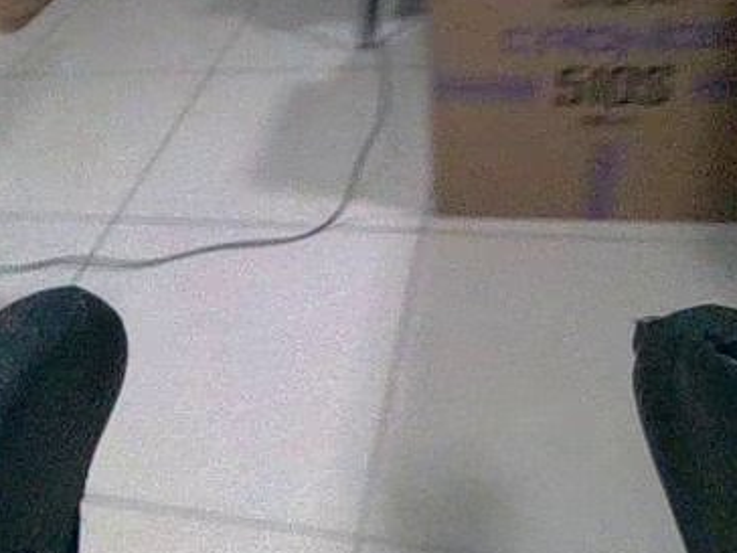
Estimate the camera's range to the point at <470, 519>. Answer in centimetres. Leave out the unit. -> 91.6
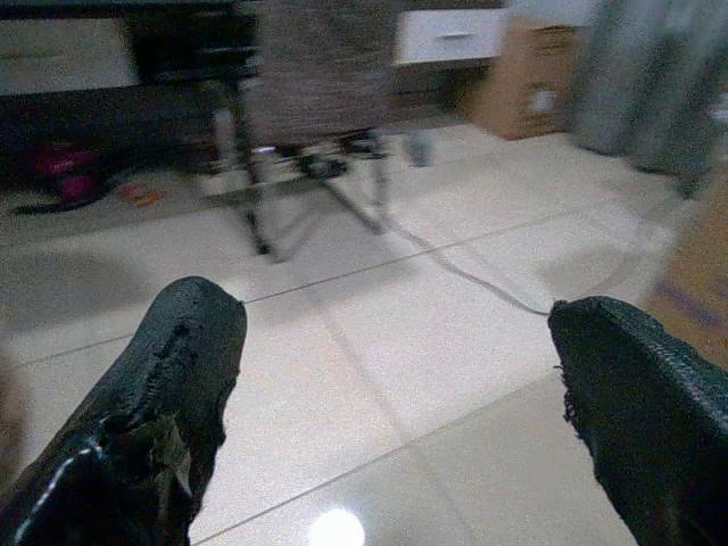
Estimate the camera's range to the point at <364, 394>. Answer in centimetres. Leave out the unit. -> 99.9
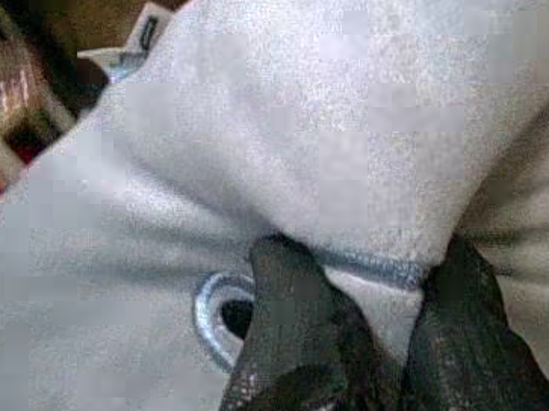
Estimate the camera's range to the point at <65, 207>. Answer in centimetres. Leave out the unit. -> 13.3
